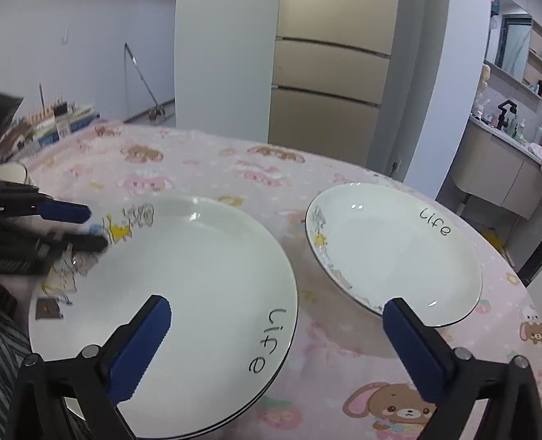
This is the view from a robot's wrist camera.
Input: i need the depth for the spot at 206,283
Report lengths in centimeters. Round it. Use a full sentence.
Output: The spot at 206,283 has a depth from the camera of 19 centimeters.
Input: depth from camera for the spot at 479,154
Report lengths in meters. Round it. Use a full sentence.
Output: Along the camera's viewing axis, the spot at 479,154 is 0.98 meters out.
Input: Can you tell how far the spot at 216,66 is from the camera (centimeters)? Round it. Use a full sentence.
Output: The depth of the spot at 216,66 is 155 centimeters.
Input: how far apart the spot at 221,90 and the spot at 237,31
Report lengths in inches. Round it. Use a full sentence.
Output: The straight-line distance between the spot at 221,90 and the spot at 237,31 is 19 inches.
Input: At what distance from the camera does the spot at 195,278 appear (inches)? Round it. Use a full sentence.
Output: The distance from the camera to the spot at 195,278 is 8 inches.
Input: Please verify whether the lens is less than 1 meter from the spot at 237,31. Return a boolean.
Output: False
